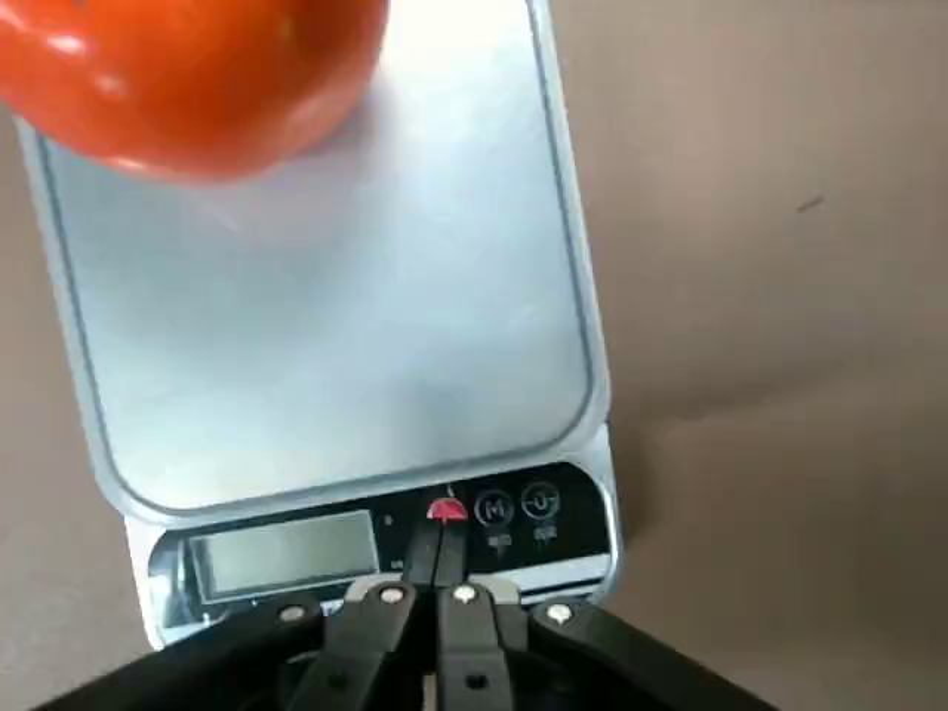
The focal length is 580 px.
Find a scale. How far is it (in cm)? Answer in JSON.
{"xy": [341, 347], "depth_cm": 15.9}
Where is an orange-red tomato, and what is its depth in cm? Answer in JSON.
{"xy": [196, 89], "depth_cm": 10.3}
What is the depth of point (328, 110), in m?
0.13
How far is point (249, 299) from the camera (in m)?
0.16
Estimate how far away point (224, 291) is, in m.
0.16
